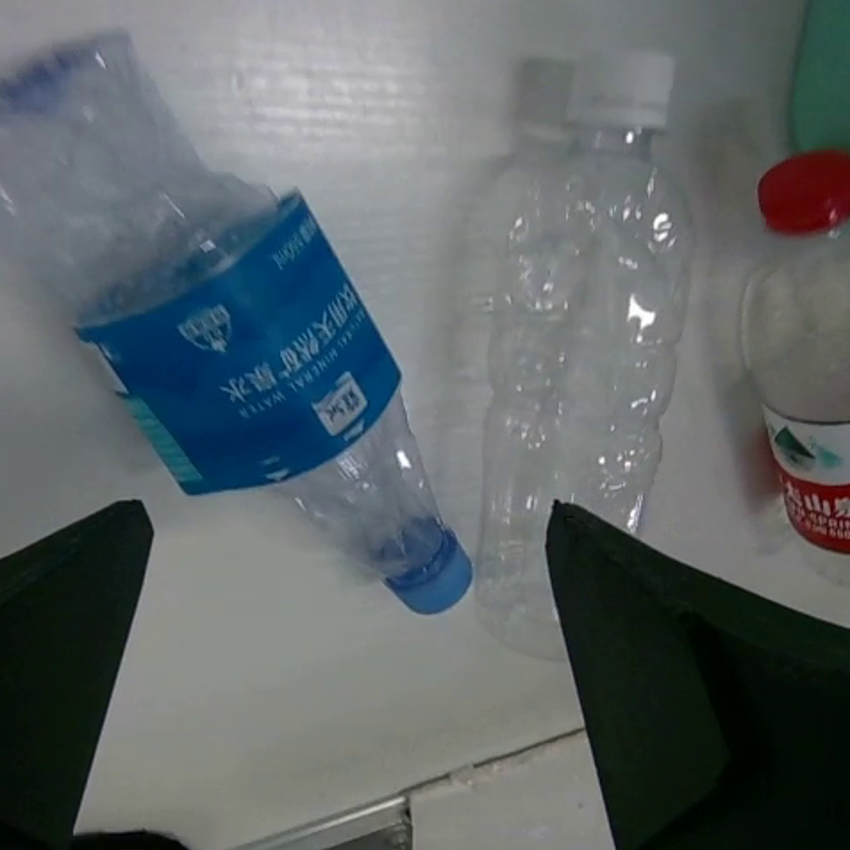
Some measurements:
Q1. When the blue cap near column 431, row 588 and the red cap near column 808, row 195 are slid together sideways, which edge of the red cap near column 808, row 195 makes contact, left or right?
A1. Left.

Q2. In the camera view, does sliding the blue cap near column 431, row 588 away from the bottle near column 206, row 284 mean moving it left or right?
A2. Right.

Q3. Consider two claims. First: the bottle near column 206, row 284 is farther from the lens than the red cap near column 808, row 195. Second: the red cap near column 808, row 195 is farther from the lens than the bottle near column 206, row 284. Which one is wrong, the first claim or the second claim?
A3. The first claim.

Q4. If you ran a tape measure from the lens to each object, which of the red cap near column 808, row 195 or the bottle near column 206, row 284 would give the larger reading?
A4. The red cap.

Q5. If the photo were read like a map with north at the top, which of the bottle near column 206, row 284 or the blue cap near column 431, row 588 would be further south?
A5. The blue cap.

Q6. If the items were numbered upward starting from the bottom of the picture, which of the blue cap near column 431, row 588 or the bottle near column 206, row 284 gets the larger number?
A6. The bottle.

